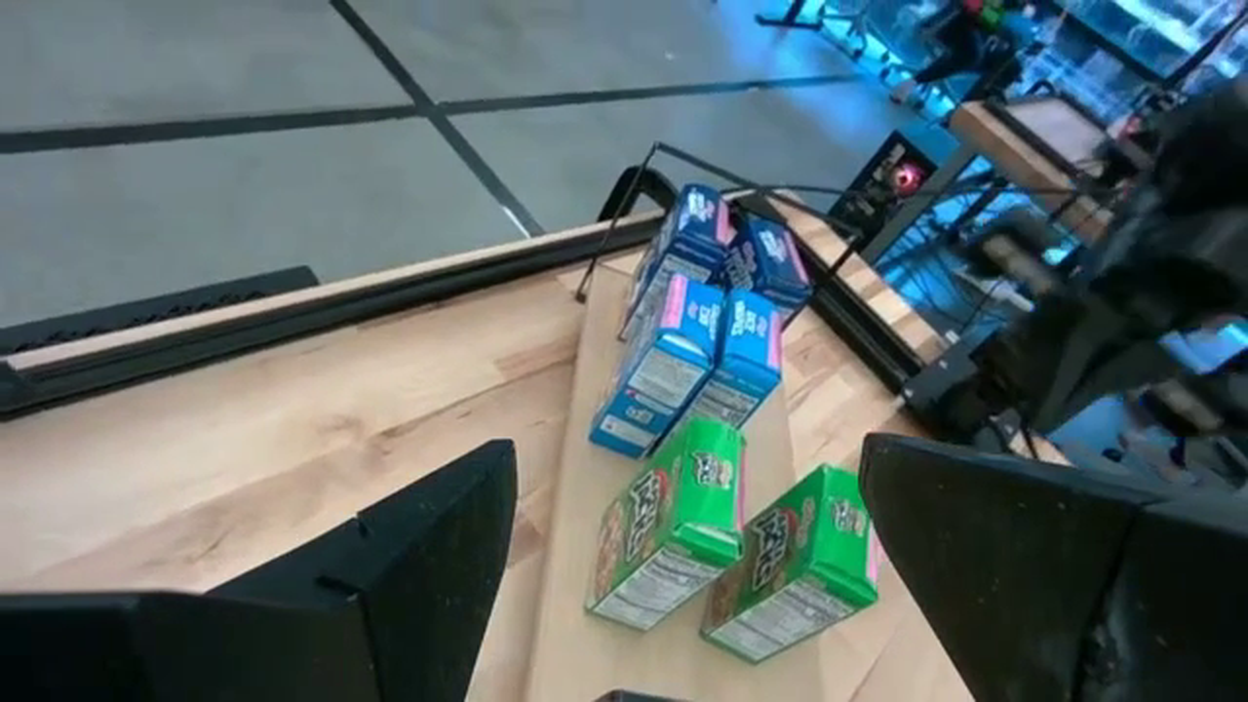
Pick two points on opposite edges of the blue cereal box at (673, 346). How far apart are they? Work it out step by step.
Real size ≈ 13.8 cm
Edges: (626, 452), (702, 283)
Size in the image = √((702 − 626)² + (452 − 283)²) = 185 px
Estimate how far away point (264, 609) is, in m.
0.047
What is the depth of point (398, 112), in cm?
205.7
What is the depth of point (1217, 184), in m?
0.346
